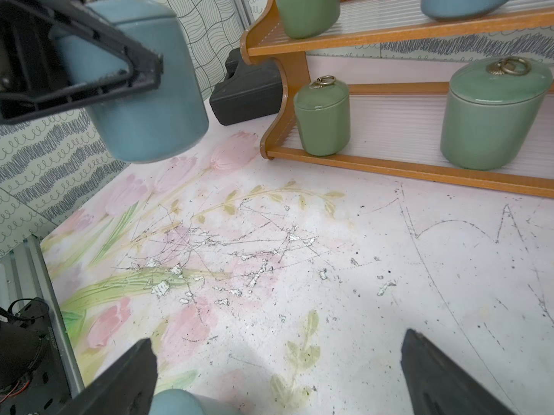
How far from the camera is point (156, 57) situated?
0.467 feet

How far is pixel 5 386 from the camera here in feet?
1.044

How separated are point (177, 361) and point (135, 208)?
30.1 cm

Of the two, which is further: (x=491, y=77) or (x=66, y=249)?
(x=66, y=249)

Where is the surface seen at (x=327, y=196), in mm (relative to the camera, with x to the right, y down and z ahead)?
(71, -14, 365)

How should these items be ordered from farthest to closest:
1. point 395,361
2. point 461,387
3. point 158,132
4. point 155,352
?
point 155,352 > point 395,361 > point 158,132 > point 461,387

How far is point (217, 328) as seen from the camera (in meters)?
0.302

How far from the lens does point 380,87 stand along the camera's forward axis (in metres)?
0.441

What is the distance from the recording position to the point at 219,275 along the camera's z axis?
34.5cm

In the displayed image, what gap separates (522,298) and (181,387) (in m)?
0.338

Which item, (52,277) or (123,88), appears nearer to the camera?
(123,88)

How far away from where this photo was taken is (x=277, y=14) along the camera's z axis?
1.255ft

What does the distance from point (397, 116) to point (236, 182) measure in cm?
27.7

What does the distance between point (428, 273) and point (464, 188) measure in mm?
116

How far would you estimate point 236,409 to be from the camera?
0.241 m

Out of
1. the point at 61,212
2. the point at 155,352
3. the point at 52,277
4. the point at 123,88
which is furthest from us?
the point at 61,212

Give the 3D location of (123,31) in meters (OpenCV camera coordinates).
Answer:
(-0.083, -0.089, 0.138)

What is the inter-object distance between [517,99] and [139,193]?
576 mm

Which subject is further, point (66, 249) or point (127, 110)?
point (66, 249)

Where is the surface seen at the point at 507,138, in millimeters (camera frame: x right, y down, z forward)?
(232, -65, 259)

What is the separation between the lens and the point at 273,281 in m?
0.314

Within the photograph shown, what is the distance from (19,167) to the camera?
50.2 centimetres

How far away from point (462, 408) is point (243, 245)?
311mm
